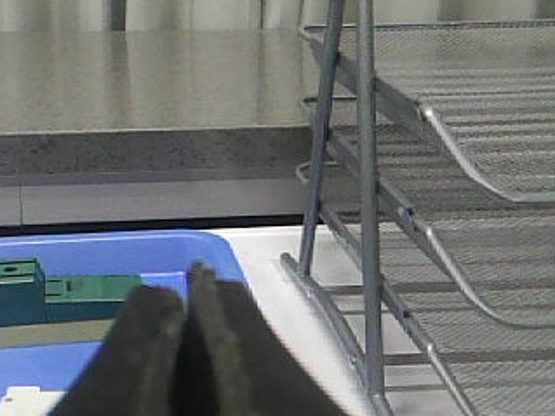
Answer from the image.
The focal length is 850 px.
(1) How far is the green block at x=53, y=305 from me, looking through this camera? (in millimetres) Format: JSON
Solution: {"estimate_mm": 553}
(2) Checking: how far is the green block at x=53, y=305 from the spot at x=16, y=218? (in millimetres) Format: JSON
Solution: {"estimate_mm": 216}
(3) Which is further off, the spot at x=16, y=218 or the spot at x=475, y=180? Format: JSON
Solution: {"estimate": "spot at x=16, y=218"}
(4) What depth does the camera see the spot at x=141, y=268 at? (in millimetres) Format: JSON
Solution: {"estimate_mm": 669}
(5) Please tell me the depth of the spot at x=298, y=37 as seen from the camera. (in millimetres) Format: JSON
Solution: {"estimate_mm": 1339}
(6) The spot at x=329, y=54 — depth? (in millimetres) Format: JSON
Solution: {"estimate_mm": 565}
